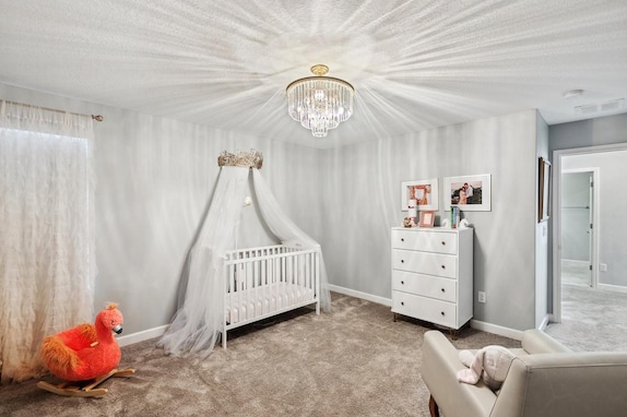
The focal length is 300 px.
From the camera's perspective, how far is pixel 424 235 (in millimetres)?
3468

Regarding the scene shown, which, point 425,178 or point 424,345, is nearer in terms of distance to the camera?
point 424,345

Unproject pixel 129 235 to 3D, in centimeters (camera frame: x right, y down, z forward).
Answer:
(-190, 28, 316)

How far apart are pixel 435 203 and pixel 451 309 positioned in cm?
129

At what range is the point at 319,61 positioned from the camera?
2.08 meters

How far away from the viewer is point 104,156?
3006 millimetres

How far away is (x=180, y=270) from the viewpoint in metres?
3.54

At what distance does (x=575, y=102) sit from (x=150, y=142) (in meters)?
4.26

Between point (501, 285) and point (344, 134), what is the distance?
8.59 feet

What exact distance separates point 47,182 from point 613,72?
4579 mm

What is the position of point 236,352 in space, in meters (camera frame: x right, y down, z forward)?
(-0.74, 1.38, 2.93)

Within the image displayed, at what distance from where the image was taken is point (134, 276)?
10.5 ft

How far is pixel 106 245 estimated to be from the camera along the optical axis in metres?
3.01

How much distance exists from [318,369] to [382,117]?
262cm

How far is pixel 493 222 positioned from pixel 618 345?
1718mm

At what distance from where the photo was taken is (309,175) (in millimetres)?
4991

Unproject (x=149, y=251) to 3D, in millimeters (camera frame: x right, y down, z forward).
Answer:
(-1771, 464, 3291)

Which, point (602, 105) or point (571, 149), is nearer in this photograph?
point (602, 105)

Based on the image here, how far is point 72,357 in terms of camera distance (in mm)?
2240

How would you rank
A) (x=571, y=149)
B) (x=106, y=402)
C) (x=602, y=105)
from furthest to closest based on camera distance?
1. (x=571, y=149)
2. (x=602, y=105)
3. (x=106, y=402)

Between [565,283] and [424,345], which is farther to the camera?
[565,283]

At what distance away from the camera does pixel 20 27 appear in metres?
1.71

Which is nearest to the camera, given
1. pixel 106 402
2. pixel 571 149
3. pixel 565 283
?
pixel 106 402
